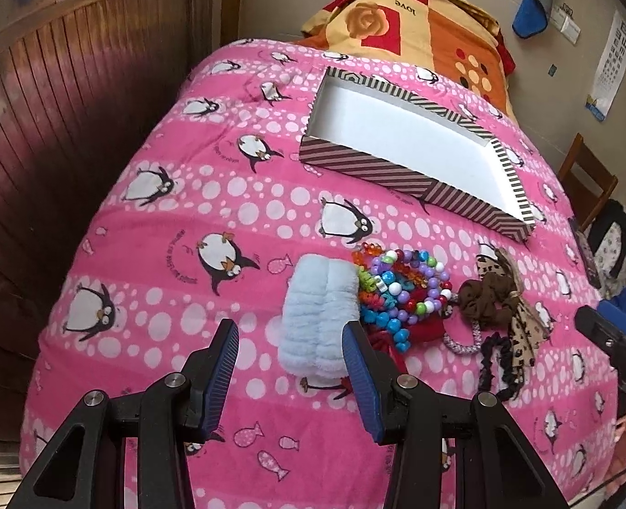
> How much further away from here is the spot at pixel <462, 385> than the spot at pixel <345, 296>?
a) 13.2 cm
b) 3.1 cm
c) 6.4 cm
b
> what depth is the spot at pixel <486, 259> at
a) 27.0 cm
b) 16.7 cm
a
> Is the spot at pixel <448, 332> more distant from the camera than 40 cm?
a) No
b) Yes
a
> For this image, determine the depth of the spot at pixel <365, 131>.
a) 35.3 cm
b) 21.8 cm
a
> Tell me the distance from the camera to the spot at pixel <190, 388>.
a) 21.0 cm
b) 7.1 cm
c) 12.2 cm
b
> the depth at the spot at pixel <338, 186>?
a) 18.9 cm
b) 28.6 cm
b
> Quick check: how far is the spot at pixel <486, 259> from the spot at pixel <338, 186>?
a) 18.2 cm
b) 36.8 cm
a
